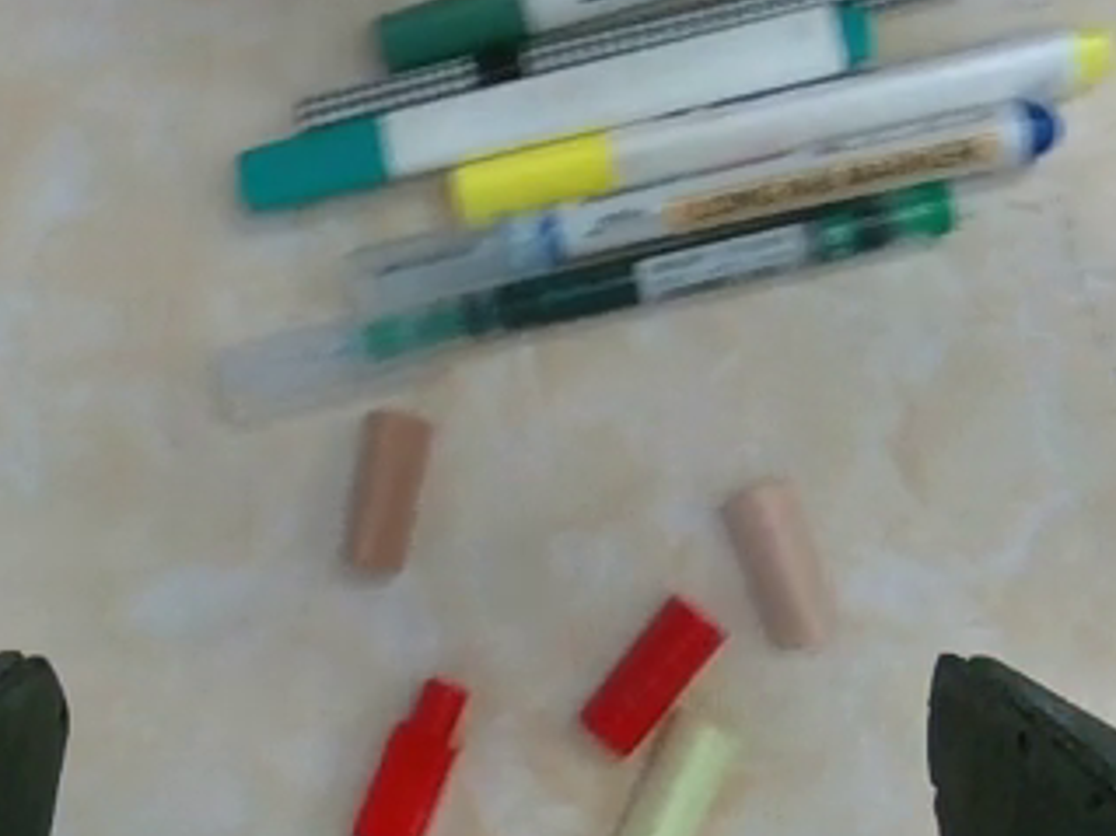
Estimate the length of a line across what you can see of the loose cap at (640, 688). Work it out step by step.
Real size ≈ 3.1 cm
Edges: (596, 744), (701, 613)
Size in the image = √((701 − 596)² + (744 − 613)²) = 168 px
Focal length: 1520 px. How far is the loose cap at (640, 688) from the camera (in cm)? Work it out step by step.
Distance from the camera = focal length × real size ÷ size in the image = 1520 × 3.1 ÷ 168 = 28.0 cm
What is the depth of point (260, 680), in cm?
29.5
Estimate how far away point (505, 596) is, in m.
0.29
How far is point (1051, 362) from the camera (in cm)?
27.9
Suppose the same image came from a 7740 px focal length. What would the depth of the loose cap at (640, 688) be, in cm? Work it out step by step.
Distance from the camera = focal length × real size ÷ size in the image = 7740 × 3.1 ÷ 168 = 142.8 cm
